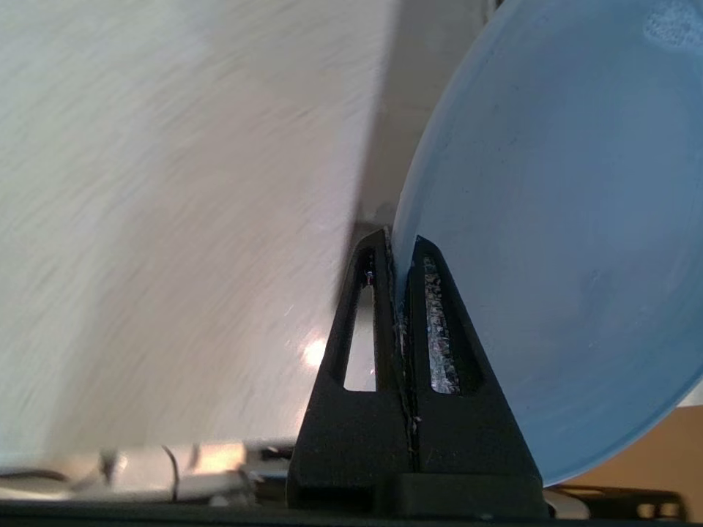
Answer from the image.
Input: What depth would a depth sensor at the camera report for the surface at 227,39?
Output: 25 cm.
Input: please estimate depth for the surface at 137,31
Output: 24 cm.
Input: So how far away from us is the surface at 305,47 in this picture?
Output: 27 cm.
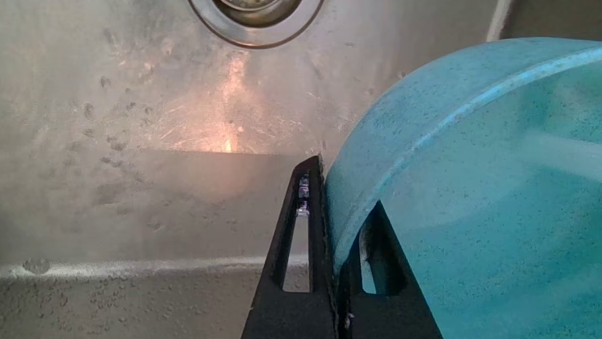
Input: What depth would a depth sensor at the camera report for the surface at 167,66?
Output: 31 cm.
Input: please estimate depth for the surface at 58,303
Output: 31 cm.
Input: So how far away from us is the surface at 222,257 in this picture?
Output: 38 cm.
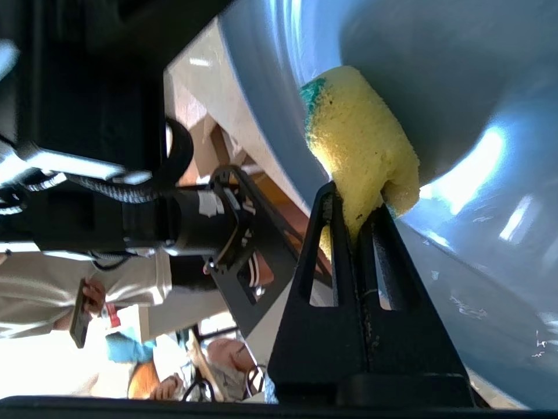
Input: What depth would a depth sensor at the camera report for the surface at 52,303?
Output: 107 cm.
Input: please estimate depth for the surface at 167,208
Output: 48 cm.
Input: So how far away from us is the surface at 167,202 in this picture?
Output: 48 cm.
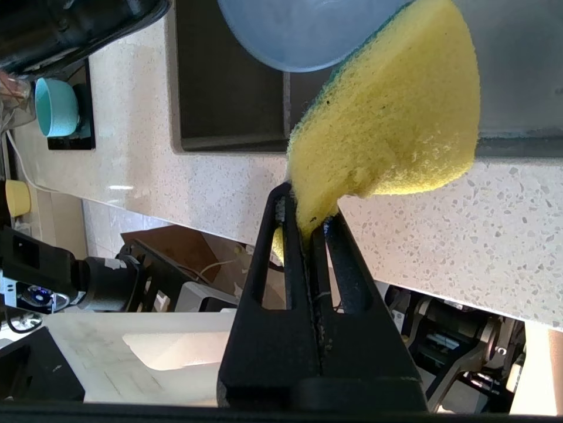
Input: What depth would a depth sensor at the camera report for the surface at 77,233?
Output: 330 cm.
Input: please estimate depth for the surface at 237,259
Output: 183 cm.
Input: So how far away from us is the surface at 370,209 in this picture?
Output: 31 cm.
